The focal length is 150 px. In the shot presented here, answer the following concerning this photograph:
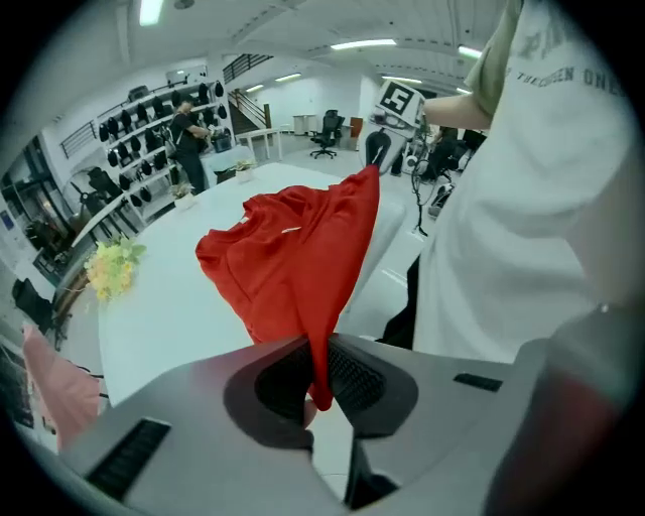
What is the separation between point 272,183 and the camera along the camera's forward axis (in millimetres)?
467

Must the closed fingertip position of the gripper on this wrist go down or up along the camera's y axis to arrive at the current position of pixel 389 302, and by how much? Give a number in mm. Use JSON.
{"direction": "down", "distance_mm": 292}

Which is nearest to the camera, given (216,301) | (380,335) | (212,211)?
(216,301)

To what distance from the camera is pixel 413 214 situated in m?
1.85

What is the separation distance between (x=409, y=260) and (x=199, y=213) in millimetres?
1563

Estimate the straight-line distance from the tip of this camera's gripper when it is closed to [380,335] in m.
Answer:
1.02

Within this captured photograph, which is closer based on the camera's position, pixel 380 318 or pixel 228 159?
pixel 380 318

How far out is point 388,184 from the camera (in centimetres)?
242.4

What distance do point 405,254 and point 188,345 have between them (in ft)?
5.29

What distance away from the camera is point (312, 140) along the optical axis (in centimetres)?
308.6

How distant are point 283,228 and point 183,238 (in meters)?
0.27

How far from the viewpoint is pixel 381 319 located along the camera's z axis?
3.262 ft

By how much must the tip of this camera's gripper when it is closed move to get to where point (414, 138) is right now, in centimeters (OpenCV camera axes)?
(19.1, -30.3, 12.8)

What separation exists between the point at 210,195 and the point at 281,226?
38.1cm

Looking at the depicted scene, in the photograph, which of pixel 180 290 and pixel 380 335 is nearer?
pixel 180 290

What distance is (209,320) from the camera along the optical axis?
7.23 inches

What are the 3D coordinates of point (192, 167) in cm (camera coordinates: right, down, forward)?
(-160.5, -114.7, 142.6)

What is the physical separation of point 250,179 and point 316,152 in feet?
12.63

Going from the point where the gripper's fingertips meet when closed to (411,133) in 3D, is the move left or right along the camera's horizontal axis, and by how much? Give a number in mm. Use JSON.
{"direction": "right", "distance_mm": 170}

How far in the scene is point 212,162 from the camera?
1.50 metres

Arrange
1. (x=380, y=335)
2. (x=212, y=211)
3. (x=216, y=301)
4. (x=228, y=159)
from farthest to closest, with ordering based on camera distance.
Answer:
(x=228, y=159), (x=380, y=335), (x=212, y=211), (x=216, y=301)

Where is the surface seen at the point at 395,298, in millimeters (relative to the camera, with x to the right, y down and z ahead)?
(595, 322, 1095)

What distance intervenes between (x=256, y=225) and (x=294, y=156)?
4085mm

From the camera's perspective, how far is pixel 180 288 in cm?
21.2

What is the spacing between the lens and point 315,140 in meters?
3.04

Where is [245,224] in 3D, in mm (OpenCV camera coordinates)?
(-142, -64, 271)

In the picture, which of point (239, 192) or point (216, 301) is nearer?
point (216, 301)
